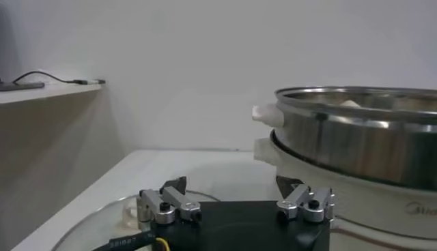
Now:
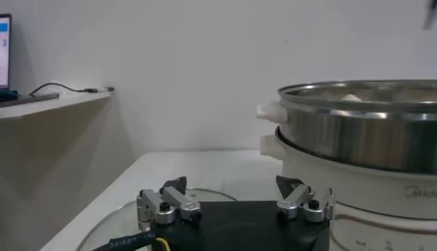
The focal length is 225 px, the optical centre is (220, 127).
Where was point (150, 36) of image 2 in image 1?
[146, 29]
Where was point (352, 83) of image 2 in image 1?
[352, 89]
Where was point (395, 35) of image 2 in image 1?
[396, 43]
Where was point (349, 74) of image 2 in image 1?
[347, 79]
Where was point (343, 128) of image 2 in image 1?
[342, 136]
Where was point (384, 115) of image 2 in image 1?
[386, 124]
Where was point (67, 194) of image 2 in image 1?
[51, 188]
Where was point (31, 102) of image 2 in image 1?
[14, 90]
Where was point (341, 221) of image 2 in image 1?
[335, 234]
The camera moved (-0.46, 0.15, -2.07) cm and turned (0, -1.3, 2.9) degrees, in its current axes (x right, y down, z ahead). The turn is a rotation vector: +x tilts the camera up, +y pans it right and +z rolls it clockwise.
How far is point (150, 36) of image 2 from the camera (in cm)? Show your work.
In image 1: (146, 29)
Lens distortion: small
Corrected for the turn = (146, 29) rotated by (0, 1.3, -2.9) degrees = (147, 33)
Disparity in x = 147 − 150 = -3 px, too small to triangulate
Depth ≈ 66.8 cm
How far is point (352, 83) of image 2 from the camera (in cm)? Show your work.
In image 1: (352, 89)
Lens distortion: small
Corrected for the turn = (352, 89) rotated by (0, 1.3, -2.9) degrees = (357, 82)
Disparity in x = 357 − 352 = 5 px, too small to triangulate
Depth ≈ 45.3 cm
